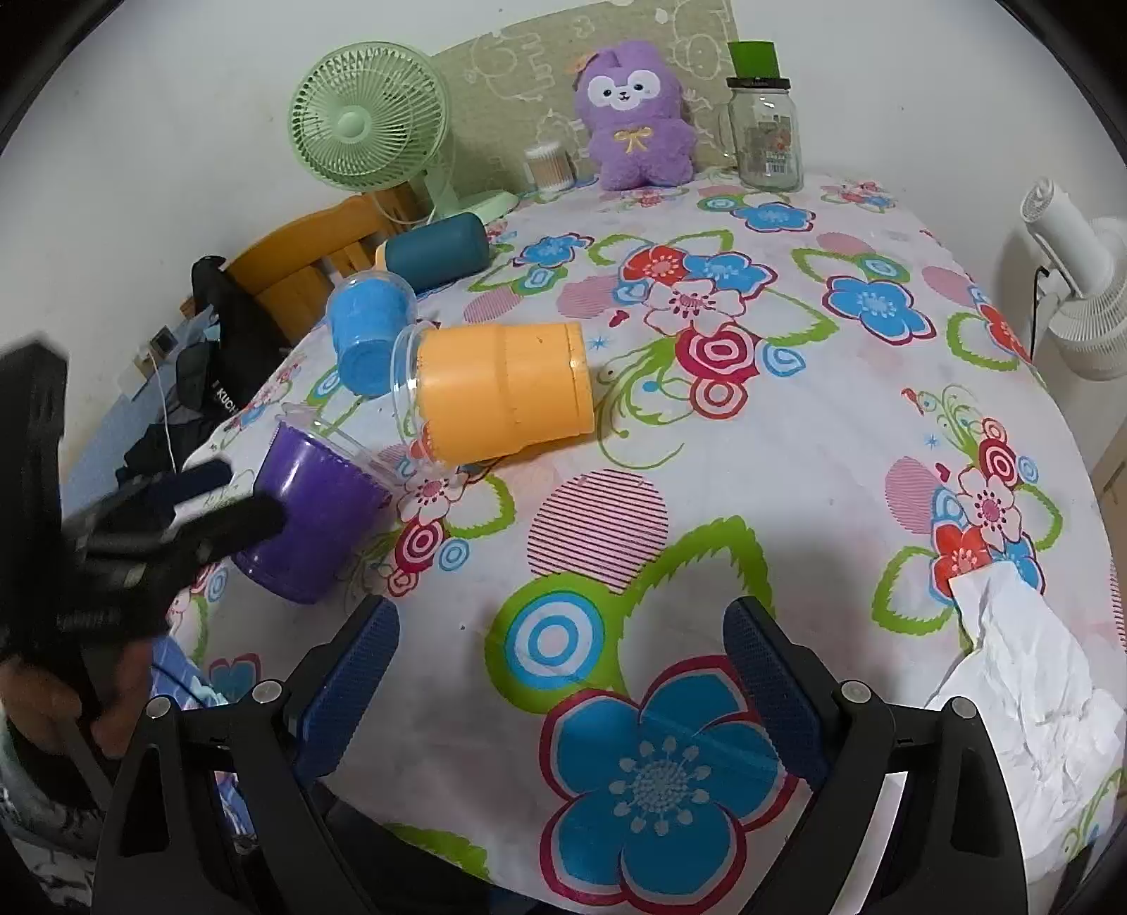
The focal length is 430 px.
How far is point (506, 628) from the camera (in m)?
0.161
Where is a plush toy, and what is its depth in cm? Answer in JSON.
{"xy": [643, 141], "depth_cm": 39.1}
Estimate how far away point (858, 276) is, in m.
0.233
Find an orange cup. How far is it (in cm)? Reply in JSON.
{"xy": [475, 392], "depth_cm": 17.1}
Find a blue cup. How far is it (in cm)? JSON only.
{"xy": [370, 306], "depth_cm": 27.2}
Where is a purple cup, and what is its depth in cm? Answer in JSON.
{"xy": [330, 500], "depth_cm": 16.9}
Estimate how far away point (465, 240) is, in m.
0.361
